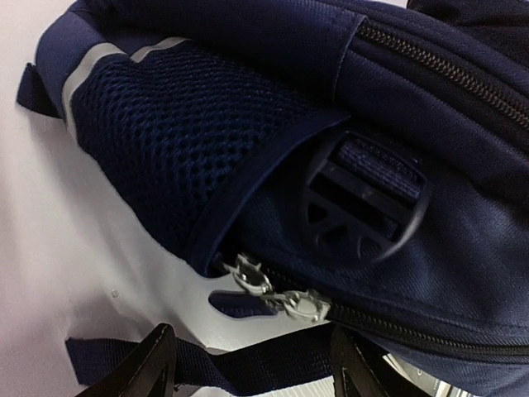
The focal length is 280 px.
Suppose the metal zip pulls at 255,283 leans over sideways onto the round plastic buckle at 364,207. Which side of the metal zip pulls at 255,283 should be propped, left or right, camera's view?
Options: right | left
right

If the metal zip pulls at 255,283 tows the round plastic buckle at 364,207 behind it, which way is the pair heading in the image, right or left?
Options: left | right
left

